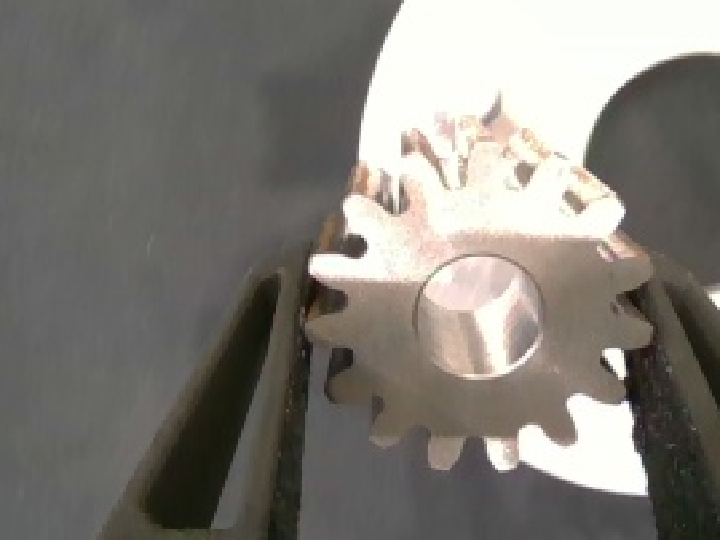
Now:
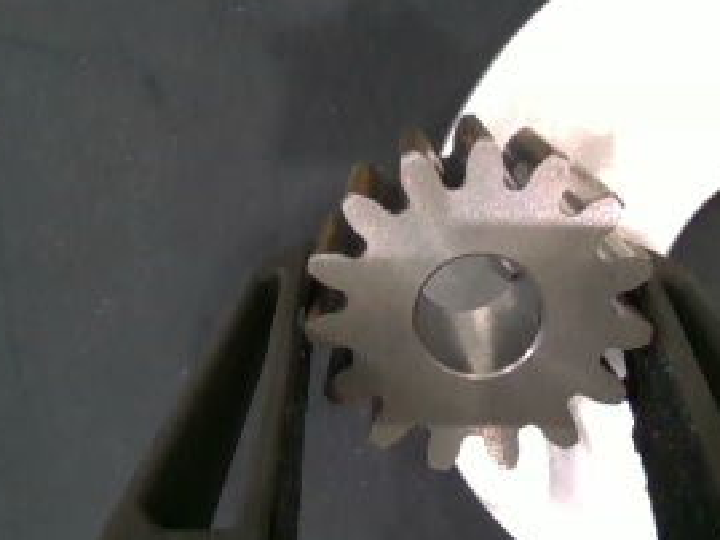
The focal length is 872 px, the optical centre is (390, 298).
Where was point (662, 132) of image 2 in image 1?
[582, 20]
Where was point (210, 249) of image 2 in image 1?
[176, 127]
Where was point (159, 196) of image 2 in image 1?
[130, 76]
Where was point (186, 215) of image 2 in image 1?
[155, 94]
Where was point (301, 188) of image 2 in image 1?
[260, 71]
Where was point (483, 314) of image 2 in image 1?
moved
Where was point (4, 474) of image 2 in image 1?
out of view
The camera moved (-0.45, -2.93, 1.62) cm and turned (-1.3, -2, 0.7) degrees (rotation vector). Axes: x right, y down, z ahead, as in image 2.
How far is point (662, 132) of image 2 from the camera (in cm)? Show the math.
Match in image 1: (582, 20)
Lens distortion: small
With the camera's turn undone = (582, 20) rotated by (1.3, 2, -0.7) degrees = (612, -7)
Disparity in y = -7 - 132 = -139 px
Pixels from centre = -7 - 298 = -305 px
Depth = (focal length * move down - pixels from centre * move ahead) / disparity = (872 * (-2.93) - (-305) * 1.62) / (-139) = (-2554.96 - (-494.1)) / (-139) = -2060.86 / (-139) = 14.8 cm
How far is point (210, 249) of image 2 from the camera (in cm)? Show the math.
Match in image 1: (176, 127)
Lens distortion: small
With the camera's turn undone = (176, 127) rotated by (1.3, 2, -0.7) degrees = (205, 110)
Disparity in y = 110 - 249 = -139 px
Pixels from centre = 110 - 298 = -188 px
Depth = (focal length * move down - pixels from centre * move ahead) / disparity = (872 * (-2.93) - (-188) * 1.62) / (-139) = (-2554.96 - (-304.56)) / (-139) = -2250.4 / (-139) = 16.2 cm
